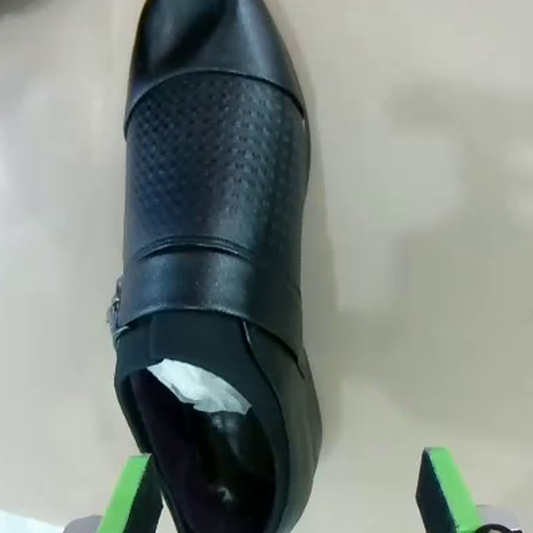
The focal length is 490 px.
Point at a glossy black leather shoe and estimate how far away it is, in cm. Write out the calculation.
Pixel: (218, 129)
Opposite edges: (118, 287), (298, 280)
Size in pixels = sqrt((298 - 118)^2 + (287 - 280)^2) = 180 px
Physical size ≈ 7.1 cm
Depth = focal length * physical size / size in pixels = 490 * 7.1 / 180 = 19.3 cm
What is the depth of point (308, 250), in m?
0.237
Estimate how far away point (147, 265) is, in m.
0.176
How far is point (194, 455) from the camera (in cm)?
20.2
